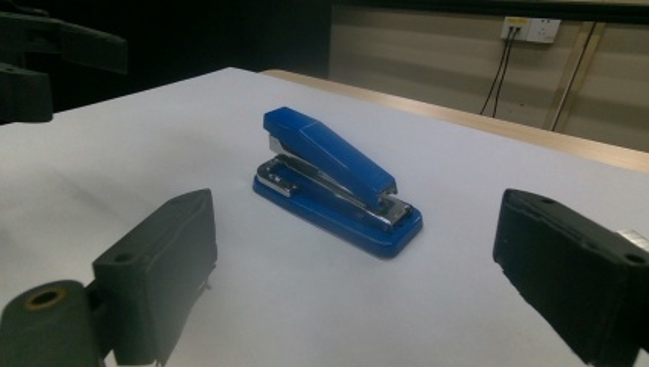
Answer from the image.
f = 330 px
Prompt: From this photo, how wide is the blue stapler near [320, 179] (cm)?
Response: roughly 5.9 cm

Prompt: Looking at this picture, how long is the blue stapler near [320, 179] (cm)?
Response: Estimated 13.0 cm.

Prompt: Give me the range from the camera to the blue stapler near [320, 179]. In cm, please.
Response: Depth: 23.9 cm.

